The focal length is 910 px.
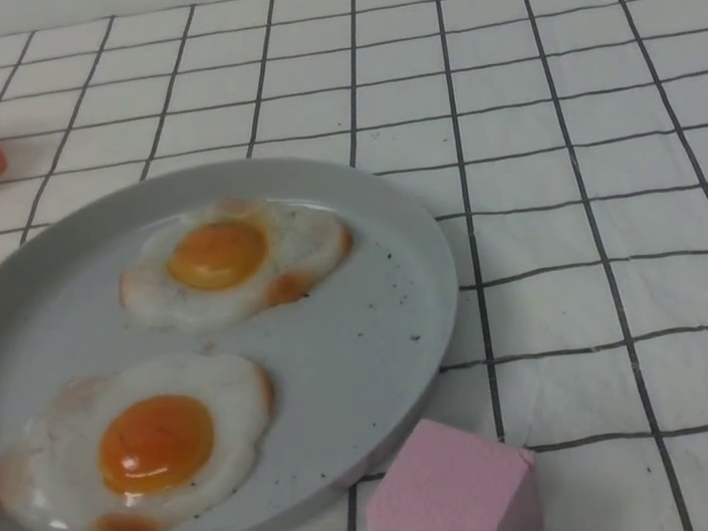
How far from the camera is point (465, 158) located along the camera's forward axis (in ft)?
1.308

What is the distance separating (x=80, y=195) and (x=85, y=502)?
184 millimetres

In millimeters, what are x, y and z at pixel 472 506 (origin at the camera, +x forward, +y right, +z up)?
(225, 30, -61)

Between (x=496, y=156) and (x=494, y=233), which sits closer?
(x=494, y=233)

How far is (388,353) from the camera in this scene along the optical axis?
0.317 metres

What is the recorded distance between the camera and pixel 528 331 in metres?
0.313

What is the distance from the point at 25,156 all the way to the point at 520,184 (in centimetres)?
24.9

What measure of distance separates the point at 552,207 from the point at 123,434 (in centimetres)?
18.1

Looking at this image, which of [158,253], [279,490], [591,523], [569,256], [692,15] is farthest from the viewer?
[692,15]

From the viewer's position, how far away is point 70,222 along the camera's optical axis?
1.268ft

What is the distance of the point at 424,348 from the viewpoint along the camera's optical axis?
1.032 feet

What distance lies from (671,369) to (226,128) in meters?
0.257

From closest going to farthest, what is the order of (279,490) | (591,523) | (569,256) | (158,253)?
(591,523) < (279,490) < (569,256) < (158,253)

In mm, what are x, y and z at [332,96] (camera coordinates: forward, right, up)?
(462, -10, 84)

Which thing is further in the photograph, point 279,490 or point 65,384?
point 65,384

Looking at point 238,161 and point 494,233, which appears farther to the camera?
point 238,161

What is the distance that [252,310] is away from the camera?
13.63 inches

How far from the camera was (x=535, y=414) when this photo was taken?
0.286 metres

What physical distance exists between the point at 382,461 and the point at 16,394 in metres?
0.142

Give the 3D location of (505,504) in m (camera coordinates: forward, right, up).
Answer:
(0.223, 0.038, -0.060)

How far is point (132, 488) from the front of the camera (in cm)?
29.1

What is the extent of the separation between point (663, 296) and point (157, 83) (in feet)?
1.007

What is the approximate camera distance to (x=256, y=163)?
1.284 ft
